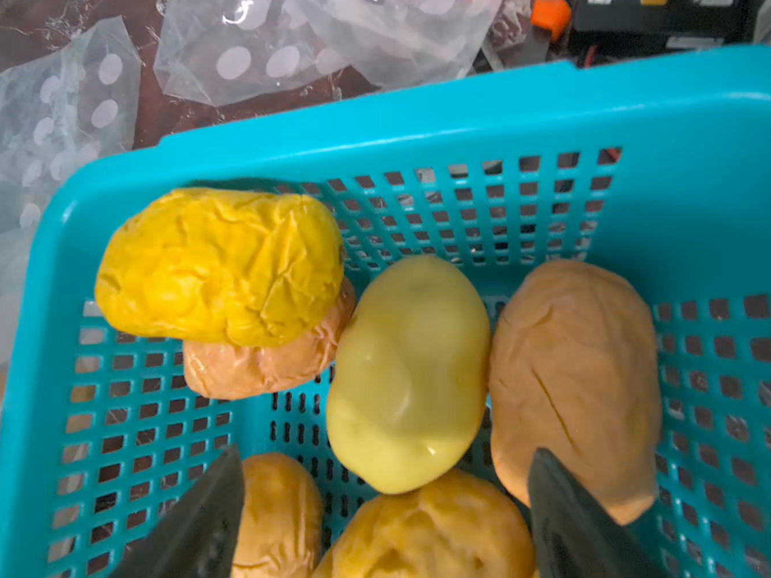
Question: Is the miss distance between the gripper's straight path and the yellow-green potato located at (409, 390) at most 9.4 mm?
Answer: No.

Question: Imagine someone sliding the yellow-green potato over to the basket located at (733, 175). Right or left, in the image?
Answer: Right.

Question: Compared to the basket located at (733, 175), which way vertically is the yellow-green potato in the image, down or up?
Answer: Down.

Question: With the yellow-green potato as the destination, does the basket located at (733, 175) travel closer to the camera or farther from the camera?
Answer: Farther.

